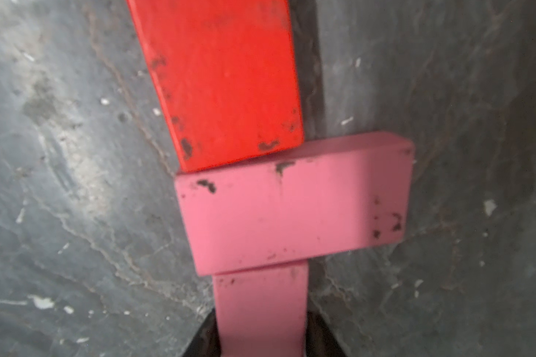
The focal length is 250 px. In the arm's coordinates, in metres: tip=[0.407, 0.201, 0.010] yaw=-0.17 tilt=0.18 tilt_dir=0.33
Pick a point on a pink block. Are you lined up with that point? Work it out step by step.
Pink block: pixel (262, 342)
Spot straight below the gripper: (268, 323)
Offset right in the image ≈ -0.004 m
Offset up in the image ≈ 0.008 m, after correcting for the viewing angle (in raw pixels, the point is below the landing spot)
Image right, in the arm's axes = (cos(yaw), sin(yaw)) = (cos(-0.17), sin(-0.17)) = (0.986, -0.169)
Image up, in the arm's axes = (-sin(yaw), cos(yaw)) = (0.169, 0.986)
Move = offset right × image right + offset up × image up = -0.004 × (0.986, -0.169) + 0.008 × (0.169, 0.986) = (-0.003, 0.009) m
New position = tip + move = (0.407, 0.201) + (-0.003, 0.009) = (0.404, 0.210) m
Distance to move = √((-0.003)² + 0.009²) = 0.009 m
Lined up (within 0.02 m)? 0.009 < 0.02, so yes
